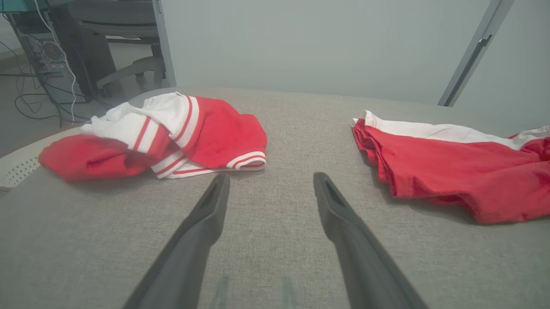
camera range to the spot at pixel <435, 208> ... 210mm
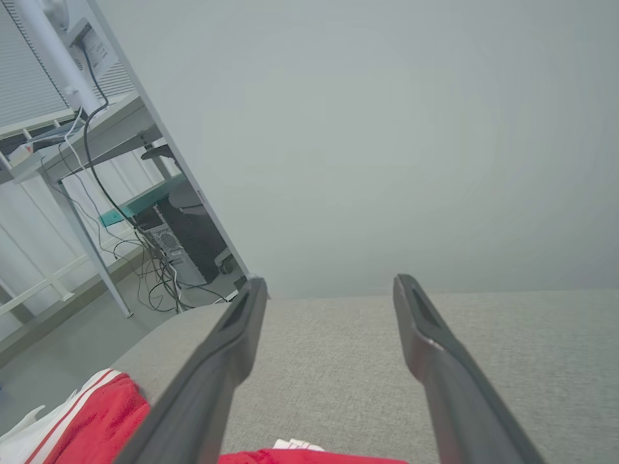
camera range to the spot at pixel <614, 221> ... 417mm
